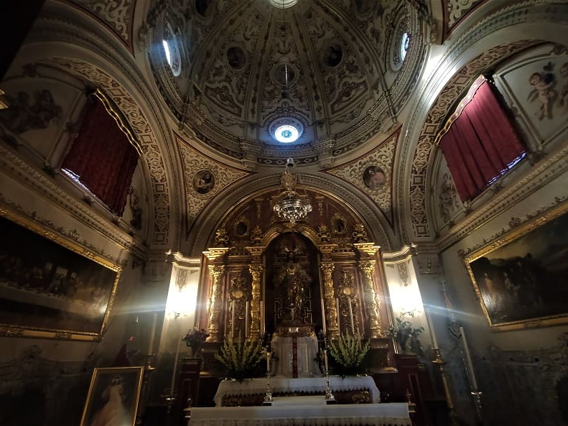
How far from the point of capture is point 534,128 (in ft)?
21.3

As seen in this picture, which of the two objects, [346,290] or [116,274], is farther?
[346,290]

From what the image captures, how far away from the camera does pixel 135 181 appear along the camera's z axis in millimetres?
10201

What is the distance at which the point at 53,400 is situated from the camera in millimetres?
6215

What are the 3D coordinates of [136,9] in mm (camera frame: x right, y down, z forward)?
(-3721, -5106, 7028)

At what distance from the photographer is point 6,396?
5.14 metres

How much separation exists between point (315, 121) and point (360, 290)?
8004mm

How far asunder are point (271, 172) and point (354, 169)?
12.1ft

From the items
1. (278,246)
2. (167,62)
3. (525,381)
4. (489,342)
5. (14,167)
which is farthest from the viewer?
(278,246)

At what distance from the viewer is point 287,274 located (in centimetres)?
1064

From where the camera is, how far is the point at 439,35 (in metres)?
7.47

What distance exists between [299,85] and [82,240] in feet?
37.8

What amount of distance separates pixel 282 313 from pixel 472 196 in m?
7.41

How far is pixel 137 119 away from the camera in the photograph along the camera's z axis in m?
8.96

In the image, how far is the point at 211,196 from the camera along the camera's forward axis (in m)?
12.1

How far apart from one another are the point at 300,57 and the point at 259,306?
38.5 feet

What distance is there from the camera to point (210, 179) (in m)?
12.0

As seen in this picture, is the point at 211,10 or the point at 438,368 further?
the point at 211,10

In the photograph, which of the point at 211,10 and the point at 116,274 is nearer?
the point at 116,274

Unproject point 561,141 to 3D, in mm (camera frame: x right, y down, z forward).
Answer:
(5725, -1463, 5753)

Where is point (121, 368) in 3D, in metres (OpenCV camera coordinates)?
(-3.91, 3.74, 6.73)

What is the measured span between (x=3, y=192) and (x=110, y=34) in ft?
14.2

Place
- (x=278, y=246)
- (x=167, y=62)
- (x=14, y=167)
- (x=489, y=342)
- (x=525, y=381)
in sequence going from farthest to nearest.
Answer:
(x=278, y=246), (x=167, y=62), (x=489, y=342), (x=525, y=381), (x=14, y=167)
